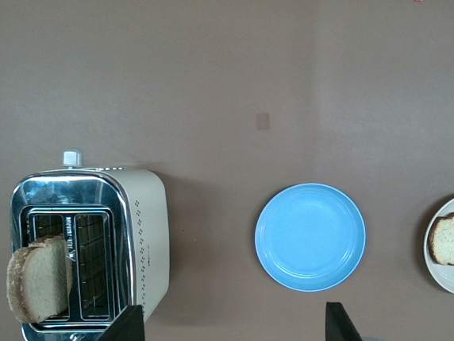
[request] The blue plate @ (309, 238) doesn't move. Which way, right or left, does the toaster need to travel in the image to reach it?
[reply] Right
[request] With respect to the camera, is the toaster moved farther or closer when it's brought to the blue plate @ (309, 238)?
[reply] Farther
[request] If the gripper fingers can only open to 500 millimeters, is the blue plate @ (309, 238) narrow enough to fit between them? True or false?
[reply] True
